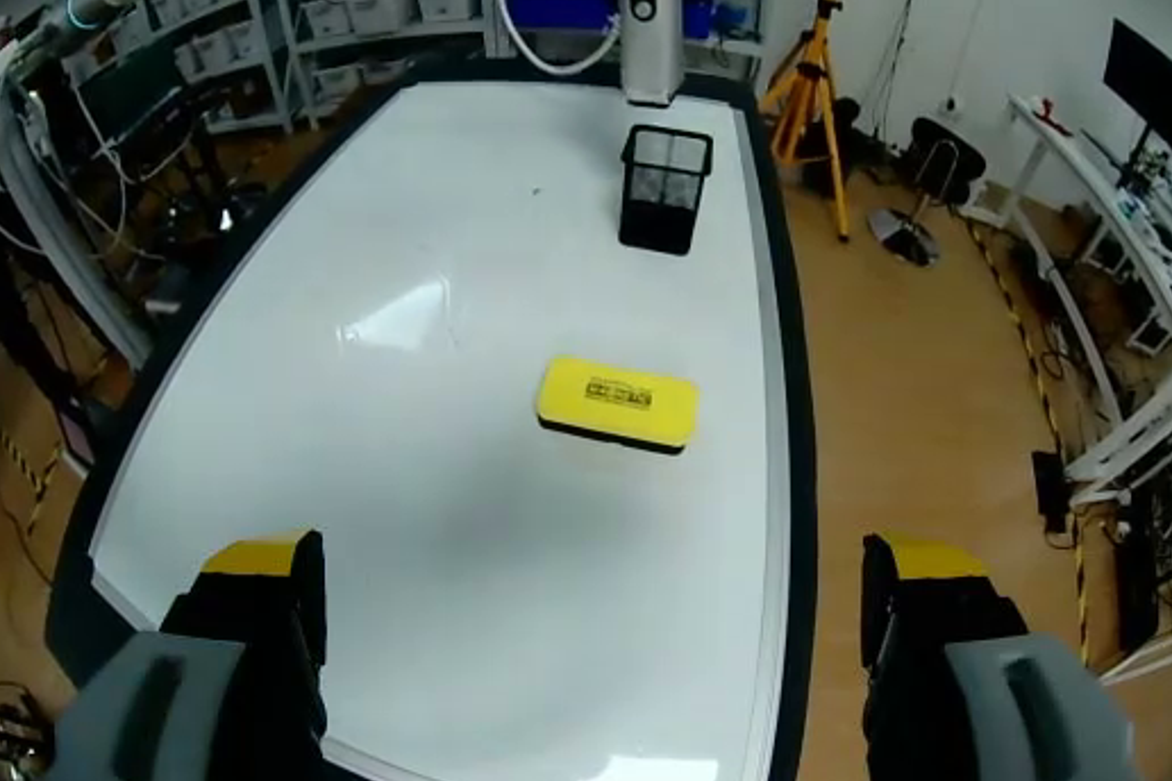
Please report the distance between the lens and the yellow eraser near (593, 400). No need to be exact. 33 centimetres
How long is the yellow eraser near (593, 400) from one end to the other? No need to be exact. 11 centimetres
